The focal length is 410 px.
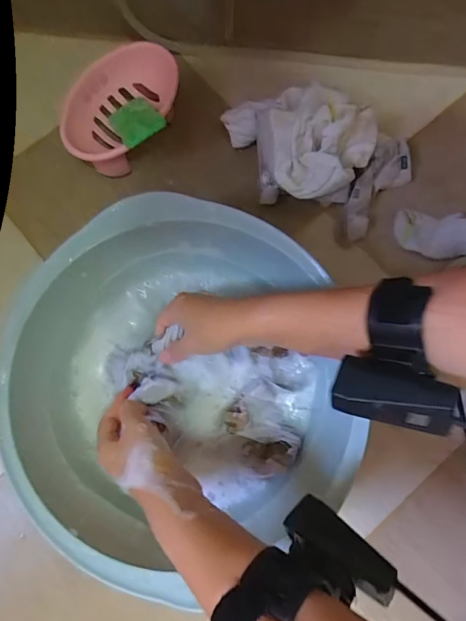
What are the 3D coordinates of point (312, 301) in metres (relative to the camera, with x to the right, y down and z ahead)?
(0.058, -0.006, 0.300)

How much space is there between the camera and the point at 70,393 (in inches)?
16.74

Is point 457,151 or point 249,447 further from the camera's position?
point 457,151

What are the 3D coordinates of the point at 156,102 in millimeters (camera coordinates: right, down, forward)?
(-92, -250, 498)

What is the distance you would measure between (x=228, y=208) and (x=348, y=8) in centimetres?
29.9

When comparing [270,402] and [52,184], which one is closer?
[270,402]

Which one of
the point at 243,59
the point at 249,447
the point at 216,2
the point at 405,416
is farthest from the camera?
the point at 243,59

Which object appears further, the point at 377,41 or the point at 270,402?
the point at 377,41

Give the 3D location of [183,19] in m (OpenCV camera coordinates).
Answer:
(-0.061, -0.359, 0.511)

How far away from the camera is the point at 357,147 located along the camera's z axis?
47.2 centimetres

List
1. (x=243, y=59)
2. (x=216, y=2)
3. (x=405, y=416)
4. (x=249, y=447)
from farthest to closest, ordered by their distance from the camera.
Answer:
1. (x=243, y=59)
2. (x=216, y=2)
3. (x=249, y=447)
4. (x=405, y=416)

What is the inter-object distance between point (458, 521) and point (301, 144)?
0.440 metres

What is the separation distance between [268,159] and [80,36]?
1.099ft

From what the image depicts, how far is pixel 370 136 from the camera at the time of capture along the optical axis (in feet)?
1.544

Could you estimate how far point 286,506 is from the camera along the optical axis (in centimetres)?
37.6

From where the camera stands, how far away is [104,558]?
32.7cm

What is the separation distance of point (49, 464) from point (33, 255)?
24.9 centimetres

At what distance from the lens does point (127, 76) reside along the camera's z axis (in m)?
0.483

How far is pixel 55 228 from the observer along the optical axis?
49.6cm

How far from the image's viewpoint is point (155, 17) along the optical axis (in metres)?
0.508

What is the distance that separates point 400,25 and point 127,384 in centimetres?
52.0

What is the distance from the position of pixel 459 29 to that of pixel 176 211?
16.39 inches

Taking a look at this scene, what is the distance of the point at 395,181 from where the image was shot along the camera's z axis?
512mm
